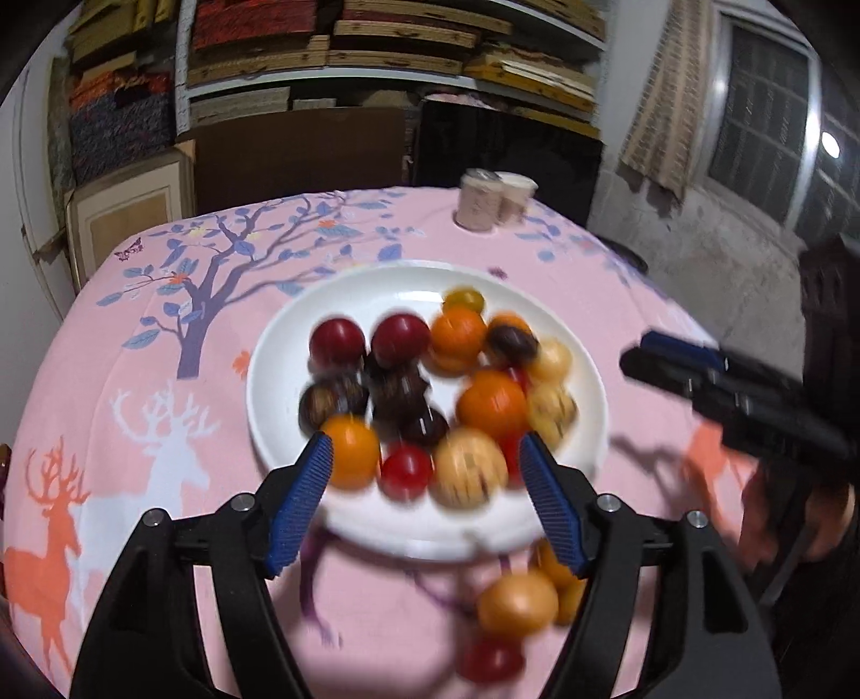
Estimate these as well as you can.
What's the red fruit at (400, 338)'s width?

3.8 centimetres

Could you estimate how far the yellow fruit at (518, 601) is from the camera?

12.4 centimetres

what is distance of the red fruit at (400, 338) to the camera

19.8 centimetres

